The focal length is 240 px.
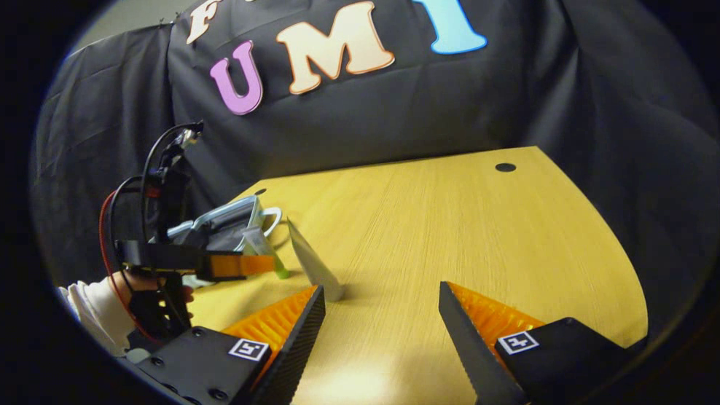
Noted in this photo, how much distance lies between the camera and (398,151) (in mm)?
730

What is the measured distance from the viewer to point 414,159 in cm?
74.7

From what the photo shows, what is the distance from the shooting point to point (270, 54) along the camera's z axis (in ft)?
2.151

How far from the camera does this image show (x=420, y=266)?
1.150 feet

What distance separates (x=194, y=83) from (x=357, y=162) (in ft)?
3.214

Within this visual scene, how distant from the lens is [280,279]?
1.373 feet

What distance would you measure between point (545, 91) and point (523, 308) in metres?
0.693

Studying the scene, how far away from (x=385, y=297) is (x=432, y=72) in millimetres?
654

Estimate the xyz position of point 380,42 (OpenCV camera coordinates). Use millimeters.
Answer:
(52, -549, 551)

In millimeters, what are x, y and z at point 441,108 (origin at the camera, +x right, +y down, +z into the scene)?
(238, -316, 608)

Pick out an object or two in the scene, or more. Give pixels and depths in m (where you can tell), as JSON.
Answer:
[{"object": "larger tube", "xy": [312, 261], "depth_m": 0.286}, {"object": "white sleeve", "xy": [94, 307]}, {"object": "suitcase", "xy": [224, 225], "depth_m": 0.632}]

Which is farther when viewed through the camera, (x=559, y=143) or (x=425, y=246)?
(x=559, y=143)

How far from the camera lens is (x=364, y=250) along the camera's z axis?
0.430 meters

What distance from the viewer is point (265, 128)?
82.6cm

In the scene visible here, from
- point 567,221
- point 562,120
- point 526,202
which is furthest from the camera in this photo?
point 562,120

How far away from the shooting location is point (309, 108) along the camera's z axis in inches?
28.98

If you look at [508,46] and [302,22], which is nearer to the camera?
[508,46]

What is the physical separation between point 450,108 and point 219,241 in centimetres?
79.6
